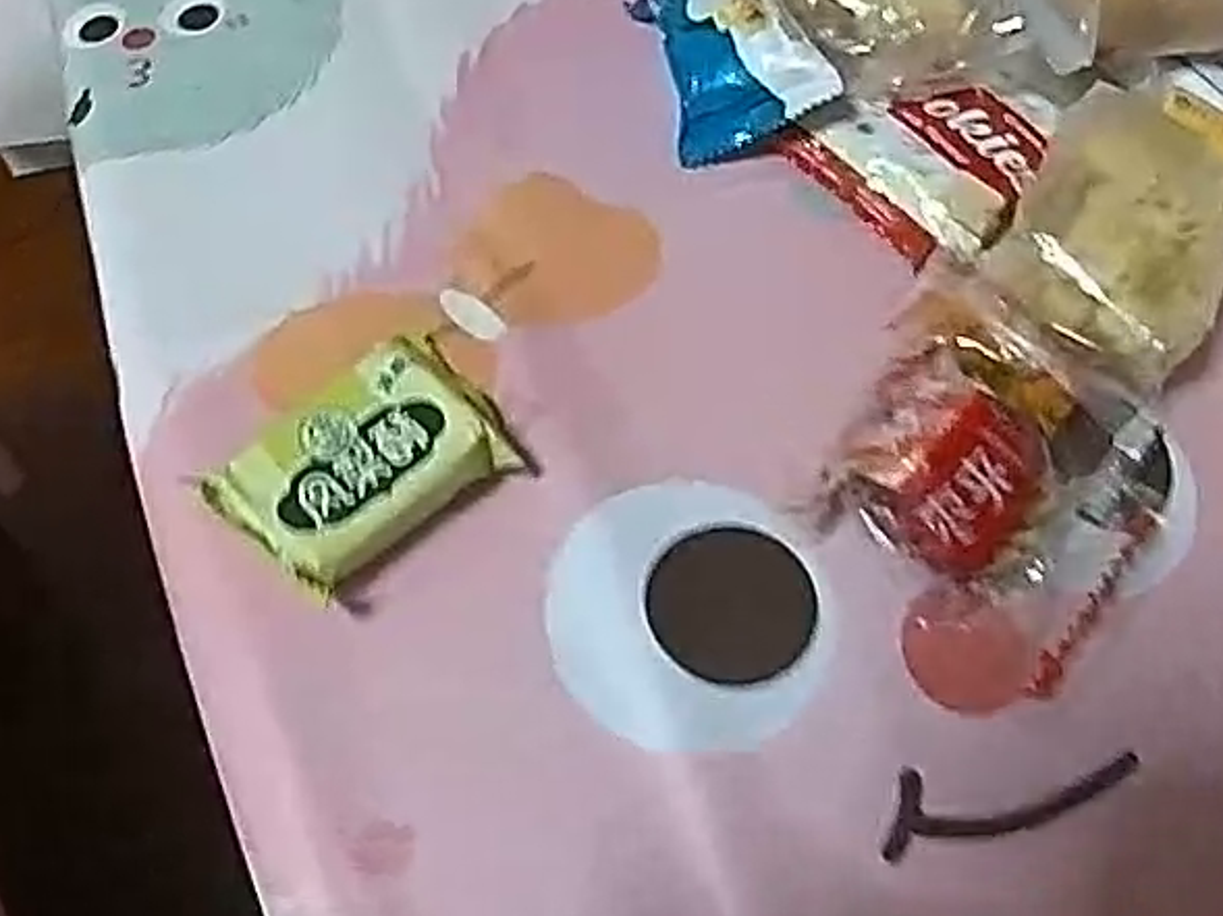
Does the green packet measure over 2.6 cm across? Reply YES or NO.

YES

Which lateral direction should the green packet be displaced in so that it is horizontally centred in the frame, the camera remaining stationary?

Right

